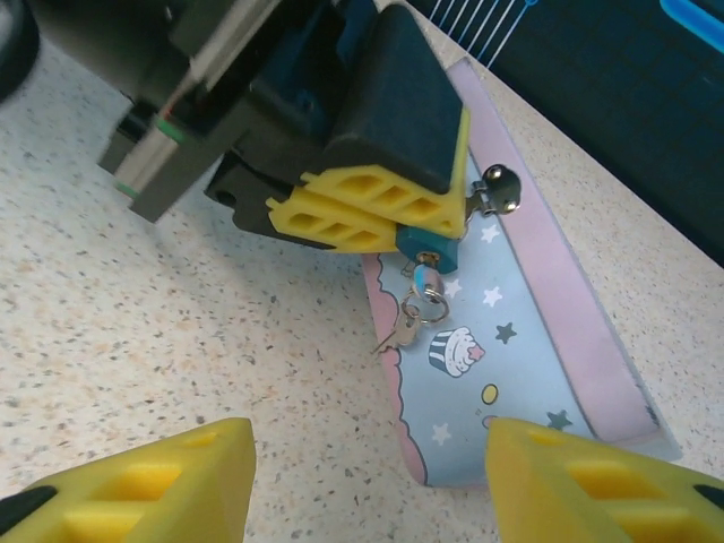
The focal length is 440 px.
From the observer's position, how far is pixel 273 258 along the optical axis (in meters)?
0.260

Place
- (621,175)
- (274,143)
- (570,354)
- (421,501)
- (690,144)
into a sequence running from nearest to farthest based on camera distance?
(274,143) < (570,354) < (421,501) < (690,144) < (621,175)

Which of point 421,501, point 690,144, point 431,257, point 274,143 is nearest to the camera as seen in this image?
point 274,143

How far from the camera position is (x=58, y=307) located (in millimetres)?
199

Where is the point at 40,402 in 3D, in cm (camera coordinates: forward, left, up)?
(17.5, 12.9, -5.0)

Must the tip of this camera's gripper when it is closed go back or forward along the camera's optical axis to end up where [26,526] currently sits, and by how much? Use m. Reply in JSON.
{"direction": "back", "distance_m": 0.037}

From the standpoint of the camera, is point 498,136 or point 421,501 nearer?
point 498,136

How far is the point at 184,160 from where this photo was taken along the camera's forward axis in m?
0.107

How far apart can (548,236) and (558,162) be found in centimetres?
38.6

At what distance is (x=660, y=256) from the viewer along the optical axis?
43.7 centimetres

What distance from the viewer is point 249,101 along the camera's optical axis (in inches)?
3.49

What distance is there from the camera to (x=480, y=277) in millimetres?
150

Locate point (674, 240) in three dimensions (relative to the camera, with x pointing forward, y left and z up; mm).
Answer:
(470, -333, 38)

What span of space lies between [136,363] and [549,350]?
171 mm

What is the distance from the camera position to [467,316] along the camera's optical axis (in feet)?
0.487

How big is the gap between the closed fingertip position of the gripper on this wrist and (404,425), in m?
0.064

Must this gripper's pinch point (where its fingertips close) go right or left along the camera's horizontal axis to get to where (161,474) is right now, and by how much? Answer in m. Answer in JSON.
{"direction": "left", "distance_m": 0.035}

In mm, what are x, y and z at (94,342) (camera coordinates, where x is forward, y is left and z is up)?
(196, 120, -29)

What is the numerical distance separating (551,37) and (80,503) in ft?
2.027

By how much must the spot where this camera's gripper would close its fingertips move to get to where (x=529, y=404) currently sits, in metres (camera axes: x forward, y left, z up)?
(0.034, -0.046, -0.002)

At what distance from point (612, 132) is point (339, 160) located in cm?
53.0

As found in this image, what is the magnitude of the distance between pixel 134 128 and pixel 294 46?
0.155 ft

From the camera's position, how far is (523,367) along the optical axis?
13.1 cm

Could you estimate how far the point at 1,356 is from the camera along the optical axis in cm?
17.9

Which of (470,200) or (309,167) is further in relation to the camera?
(470,200)

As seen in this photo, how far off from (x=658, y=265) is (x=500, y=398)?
0.385 m

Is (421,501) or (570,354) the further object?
(421,501)
